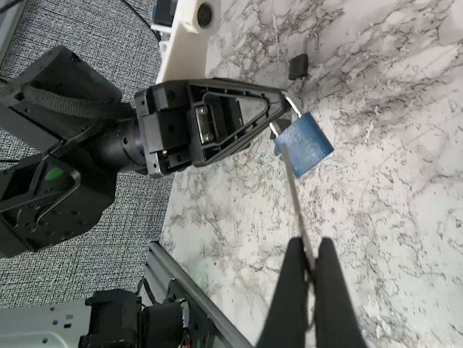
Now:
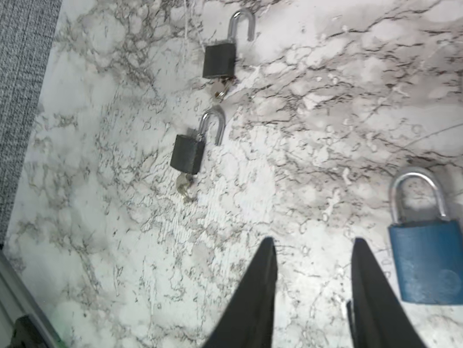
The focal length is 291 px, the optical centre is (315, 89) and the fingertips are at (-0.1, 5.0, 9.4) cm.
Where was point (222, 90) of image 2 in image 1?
[300, 85]
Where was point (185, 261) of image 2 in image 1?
[280, 201]
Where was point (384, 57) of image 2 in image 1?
[394, 33]
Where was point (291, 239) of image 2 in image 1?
[346, 161]
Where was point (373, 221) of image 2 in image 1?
[394, 132]
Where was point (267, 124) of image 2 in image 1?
[328, 96]
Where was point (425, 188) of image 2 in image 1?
[422, 101]
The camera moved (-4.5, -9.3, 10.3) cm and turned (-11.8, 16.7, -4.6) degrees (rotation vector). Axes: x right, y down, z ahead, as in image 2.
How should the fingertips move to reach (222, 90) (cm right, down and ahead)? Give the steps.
Same point in image 1: (300, 85)
Lens distortion: small
Without the rotation = (300, 85) rotated by (11.8, -16.7, 4.6) degrees = (212, 17)
Shift in y = 17 - 90 = -73 px
Pixels from centre = 17 - 89 = -72 px
Depth = (focal length * move down - pixels from centre * move ahead) / shift = (291 * (-9.3) - (-72) * 10.3) / (-73) = (-2706.3 - (-741.6)) / (-73) = -1964.7 / (-73) = 26.9 cm
Right of the camera = (x - centre x) * depth / focal length = (222 - 315) * 26.9 / 291 = -8.6 cm
Down from the camera = (y - centre y) * depth / focal length = (90 - 89) * 26.9 / 291 = 0.1 cm
From the fingertips = (right, down, depth) - fingertips = (-8.6, 0.1, 26.9) - (-0.1, 5.0, 9.4) = (-8.5, -4.9, 17.5) cm
Would the fingertips close on that exact spot? no
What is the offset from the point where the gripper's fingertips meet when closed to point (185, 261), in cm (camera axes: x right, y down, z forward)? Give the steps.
Same point in image 1: (280, 201)
Lens distortion: small
Without the rotation = (280, 201) rotated by (11.8, -16.7, 4.6) degrees = (186, 136)
Shift in y = 136 - 261 = -125 px
Pixels from centre = 136 - 89 = 47 px
Depth = (focal length * move down - pixels from centre * move ahead) / shift = (291 * (-9.3) - 47 * 10.3) / (-125) = (-2706.3 - 484.1) / (-125) = -3190.4 / (-125) = 25.5 cm
Right of the camera: about -11.4 cm
Down from the camera: about 14.1 cm
From the fingertips = (right, down, depth) - fingertips = (-11.4, 14.1, 25.5) - (-0.1, 5.0, 9.4) = (-11.3, 9.1, 16.1) cm
Would the fingertips close on that exact spot? no
